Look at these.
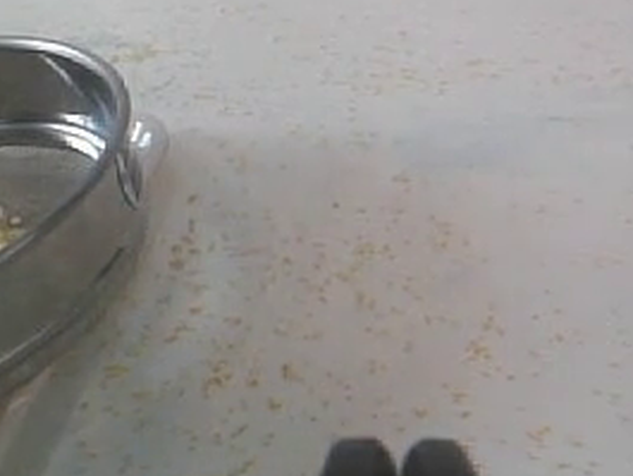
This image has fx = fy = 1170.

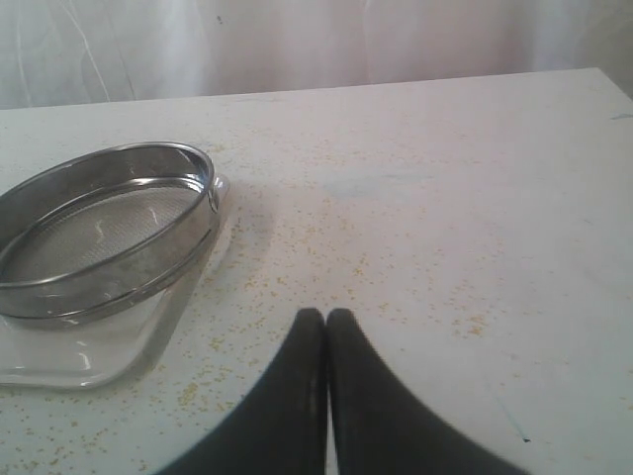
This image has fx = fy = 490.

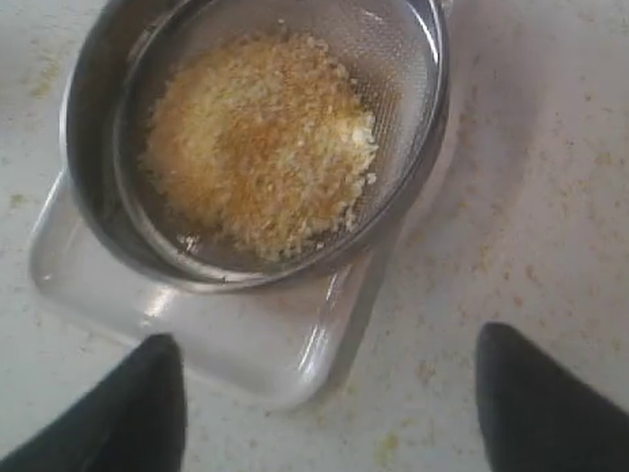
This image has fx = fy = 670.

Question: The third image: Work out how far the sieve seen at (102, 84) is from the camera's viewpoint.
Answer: 39.3 cm

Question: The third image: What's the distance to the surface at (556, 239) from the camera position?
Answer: 33.0 cm

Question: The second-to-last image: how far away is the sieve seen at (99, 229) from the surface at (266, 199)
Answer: 16.0 cm

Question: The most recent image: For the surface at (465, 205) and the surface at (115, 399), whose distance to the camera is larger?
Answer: The surface at (465, 205)

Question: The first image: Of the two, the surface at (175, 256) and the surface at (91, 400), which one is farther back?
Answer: The surface at (175, 256)

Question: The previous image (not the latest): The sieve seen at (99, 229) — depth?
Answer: 46.7 cm

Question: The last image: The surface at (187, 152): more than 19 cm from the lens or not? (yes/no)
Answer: Yes

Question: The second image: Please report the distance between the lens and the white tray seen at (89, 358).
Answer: 33.6 cm

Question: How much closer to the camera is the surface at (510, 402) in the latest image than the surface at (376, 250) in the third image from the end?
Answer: 32.5 cm

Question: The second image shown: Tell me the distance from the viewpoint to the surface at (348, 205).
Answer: 45.4 cm

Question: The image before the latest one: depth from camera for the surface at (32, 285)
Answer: 32.8 cm

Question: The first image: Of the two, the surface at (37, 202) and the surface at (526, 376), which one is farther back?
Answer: The surface at (37, 202)

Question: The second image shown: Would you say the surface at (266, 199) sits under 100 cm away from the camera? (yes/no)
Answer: Yes

